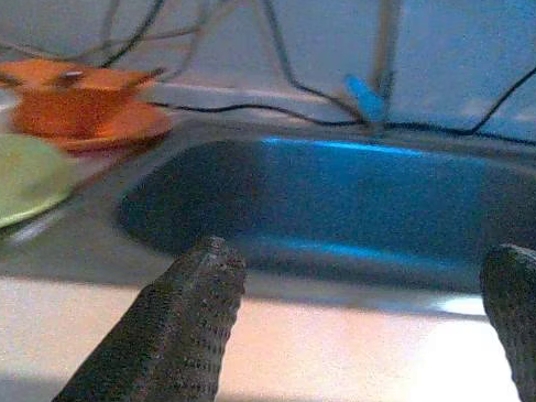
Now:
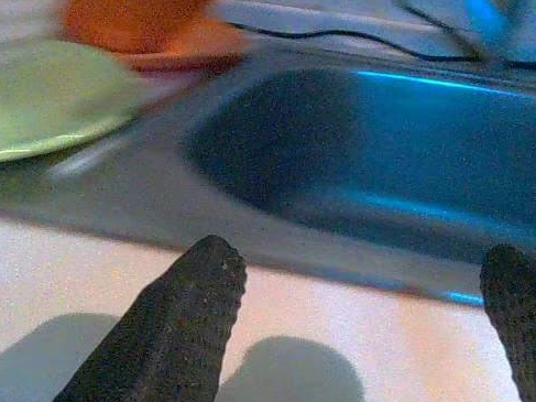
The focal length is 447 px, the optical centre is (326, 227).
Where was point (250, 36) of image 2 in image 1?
[171, 115]
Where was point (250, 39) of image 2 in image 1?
[170, 118]
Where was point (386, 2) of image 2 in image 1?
[285, 82]
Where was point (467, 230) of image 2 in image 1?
[370, 264]
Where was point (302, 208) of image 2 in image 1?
hidden
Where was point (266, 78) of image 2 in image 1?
[186, 151]
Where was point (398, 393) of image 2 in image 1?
[253, 354]
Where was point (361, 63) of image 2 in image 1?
[268, 132]
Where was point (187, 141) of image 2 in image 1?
[117, 209]
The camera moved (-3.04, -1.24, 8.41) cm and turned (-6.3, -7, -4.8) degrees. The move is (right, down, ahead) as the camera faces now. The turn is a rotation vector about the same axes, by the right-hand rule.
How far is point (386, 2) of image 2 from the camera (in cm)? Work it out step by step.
In image 1: (285, 82)
Lens distortion: small
With the camera's turn undone = (285, 82) rotated by (6.3, 7, 4.8) degrees = (354, 25)
Parallax in x = 354 − 386 = -32 px
Pixels from centre = 354 − 326 = 28 px
Depth = (focal length × move right − pixels from centre × move ahead) / parallax = (447 × (-3.04) − 28 × 8.41) / (-32) = (-1358.88 − 235.48) / (-32) = -1594.36 / (-32) = 49.8 cm
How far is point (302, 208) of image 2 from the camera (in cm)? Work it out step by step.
In image 1: hidden, so can't triangulate
Depth ≈ 49.5 cm
